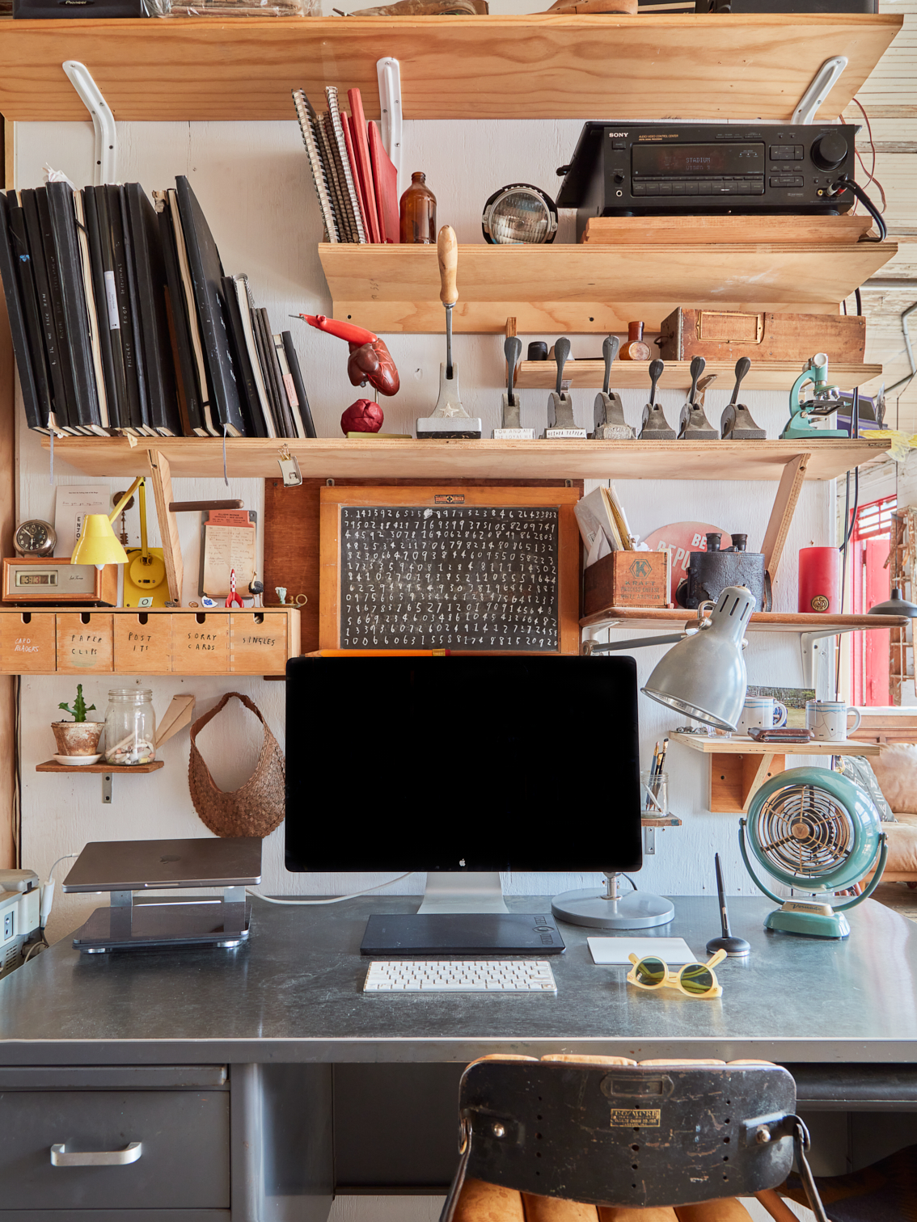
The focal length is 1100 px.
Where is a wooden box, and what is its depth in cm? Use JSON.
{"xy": [759, 338], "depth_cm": 213.9}
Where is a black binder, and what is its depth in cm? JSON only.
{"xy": [209, 307], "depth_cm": 193.3}
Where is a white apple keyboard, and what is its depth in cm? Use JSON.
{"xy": [461, 976], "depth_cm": 168.8}
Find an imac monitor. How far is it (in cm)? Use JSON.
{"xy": [461, 783], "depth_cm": 191.3}
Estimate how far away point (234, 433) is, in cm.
198.2
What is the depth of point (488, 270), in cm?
203.6
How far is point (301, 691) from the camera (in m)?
1.922
